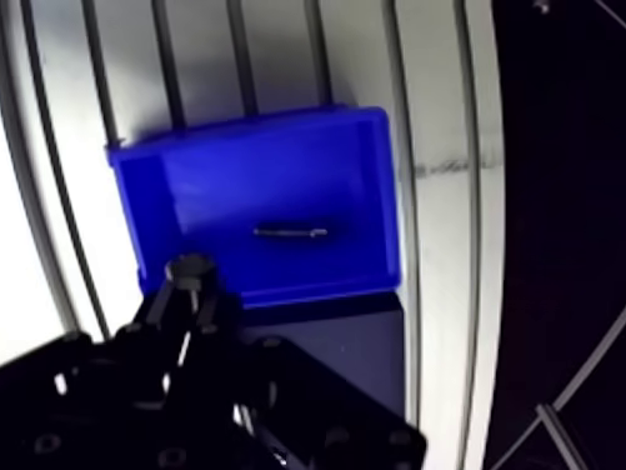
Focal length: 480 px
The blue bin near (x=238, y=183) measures 11 cm across.
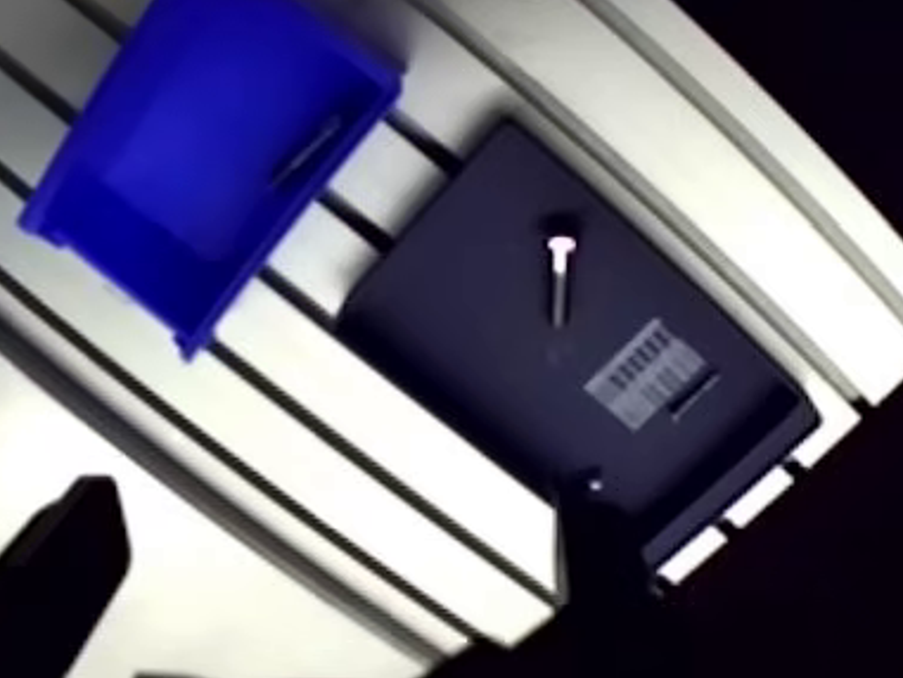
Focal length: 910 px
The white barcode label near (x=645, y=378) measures 5 cm across.
